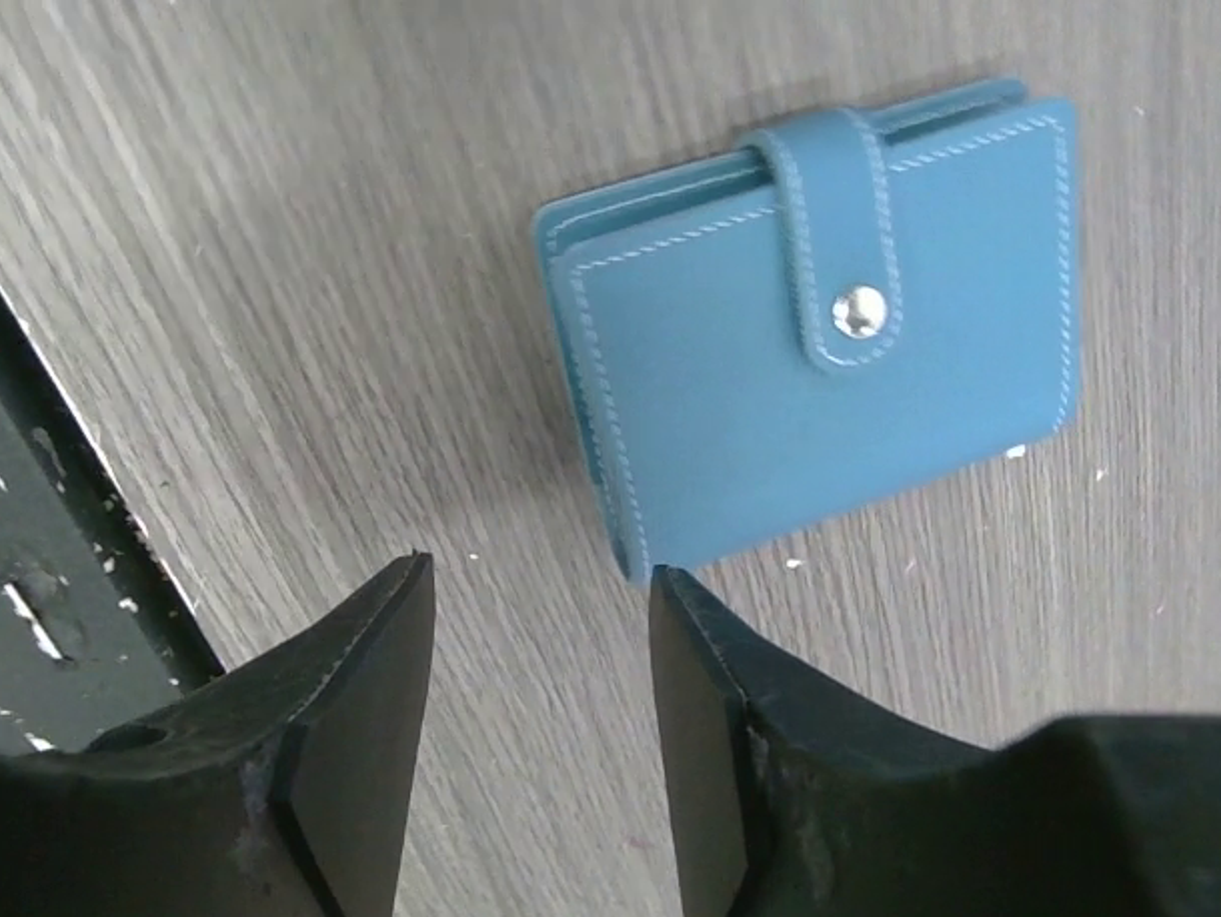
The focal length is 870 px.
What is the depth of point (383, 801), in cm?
11.2
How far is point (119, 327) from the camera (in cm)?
15.4
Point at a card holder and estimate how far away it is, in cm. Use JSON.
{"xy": [813, 285], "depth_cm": 15.6}
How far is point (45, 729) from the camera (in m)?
0.179
